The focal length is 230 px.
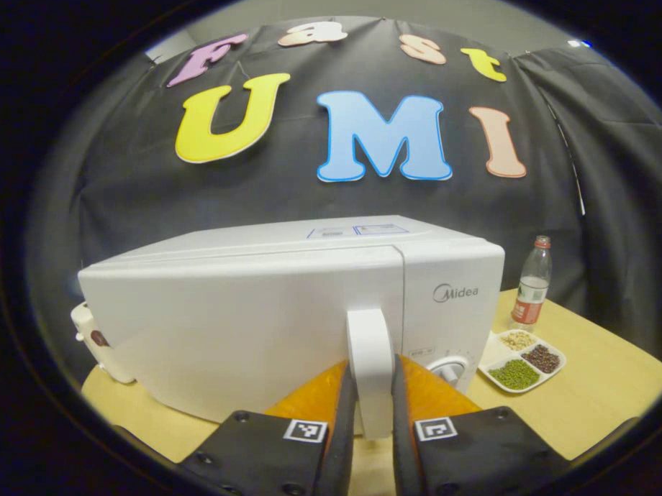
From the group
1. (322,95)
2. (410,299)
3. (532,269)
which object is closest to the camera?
(410,299)

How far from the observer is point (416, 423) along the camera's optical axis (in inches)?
2.25

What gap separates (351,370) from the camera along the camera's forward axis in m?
0.112

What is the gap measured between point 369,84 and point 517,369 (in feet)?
2.919

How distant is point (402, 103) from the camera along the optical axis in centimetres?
53.5

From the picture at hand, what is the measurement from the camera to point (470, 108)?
539 mm

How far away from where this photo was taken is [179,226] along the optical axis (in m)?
0.545

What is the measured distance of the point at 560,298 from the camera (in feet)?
1.863

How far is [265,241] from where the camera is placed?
0.628ft

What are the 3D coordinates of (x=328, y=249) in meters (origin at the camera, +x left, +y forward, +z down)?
(0.002, 0.150, 0.001)

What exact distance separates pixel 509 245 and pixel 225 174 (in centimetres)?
87.1

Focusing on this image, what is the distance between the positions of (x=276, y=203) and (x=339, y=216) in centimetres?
16.2

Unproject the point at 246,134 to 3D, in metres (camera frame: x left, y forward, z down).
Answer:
(0.242, 0.527, -0.345)

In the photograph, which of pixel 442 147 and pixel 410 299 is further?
pixel 442 147

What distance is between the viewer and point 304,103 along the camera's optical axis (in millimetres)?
532

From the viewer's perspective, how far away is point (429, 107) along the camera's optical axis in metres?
0.536

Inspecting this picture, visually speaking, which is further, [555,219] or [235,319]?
[555,219]

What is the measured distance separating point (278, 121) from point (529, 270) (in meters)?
0.735

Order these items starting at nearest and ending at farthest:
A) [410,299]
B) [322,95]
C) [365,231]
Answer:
[410,299]
[365,231]
[322,95]

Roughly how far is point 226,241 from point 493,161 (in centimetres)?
76.4

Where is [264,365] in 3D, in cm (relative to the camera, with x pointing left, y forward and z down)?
(5.2, 14.3, 9.6)

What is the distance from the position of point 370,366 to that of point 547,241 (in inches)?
18.04

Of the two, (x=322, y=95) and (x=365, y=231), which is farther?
(x=322, y=95)
